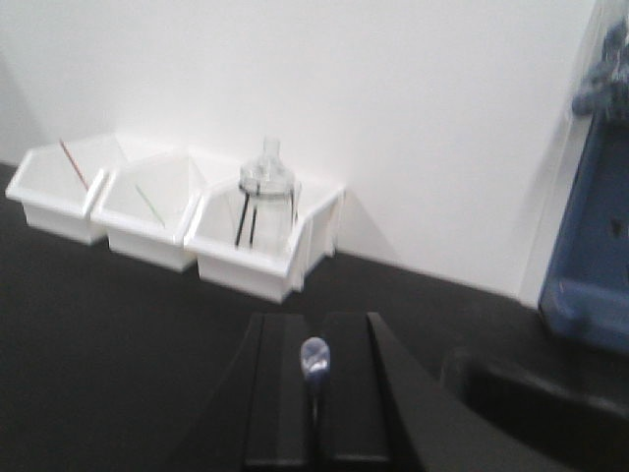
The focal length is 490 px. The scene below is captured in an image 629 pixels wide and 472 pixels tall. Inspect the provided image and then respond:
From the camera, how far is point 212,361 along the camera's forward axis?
52.4 cm

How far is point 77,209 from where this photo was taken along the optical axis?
70.8cm

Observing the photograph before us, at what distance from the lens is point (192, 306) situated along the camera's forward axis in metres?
0.618

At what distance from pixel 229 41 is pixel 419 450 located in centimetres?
78.7

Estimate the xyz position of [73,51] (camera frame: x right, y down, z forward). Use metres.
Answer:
(-0.441, -0.310, 0.892)

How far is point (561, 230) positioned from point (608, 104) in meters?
0.190

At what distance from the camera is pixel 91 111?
0.926m

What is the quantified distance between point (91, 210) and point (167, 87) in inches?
10.44

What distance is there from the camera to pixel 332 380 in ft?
0.290

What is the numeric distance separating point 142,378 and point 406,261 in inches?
17.59

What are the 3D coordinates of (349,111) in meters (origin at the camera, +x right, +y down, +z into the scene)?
(0.054, -0.168, 0.743)

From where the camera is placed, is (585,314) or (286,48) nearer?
(585,314)

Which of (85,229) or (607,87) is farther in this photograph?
(85,229)

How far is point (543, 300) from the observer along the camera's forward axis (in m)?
0.682

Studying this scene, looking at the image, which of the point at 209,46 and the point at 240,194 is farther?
the point at 209,46

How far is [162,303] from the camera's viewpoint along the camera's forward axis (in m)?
0.616

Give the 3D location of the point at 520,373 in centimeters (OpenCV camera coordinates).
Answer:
(23.5, 17.4, 55.7)

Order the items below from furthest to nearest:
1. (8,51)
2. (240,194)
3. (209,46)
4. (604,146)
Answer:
(8,51)
(209,46)
(240,194)
(604,146)

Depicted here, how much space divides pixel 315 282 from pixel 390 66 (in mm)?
332

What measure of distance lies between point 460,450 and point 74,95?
1.017 meters

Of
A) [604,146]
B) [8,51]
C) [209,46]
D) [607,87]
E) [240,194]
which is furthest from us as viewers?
[8,51]

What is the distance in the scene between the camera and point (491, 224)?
2.354 ft

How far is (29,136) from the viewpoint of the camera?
1.006 metres
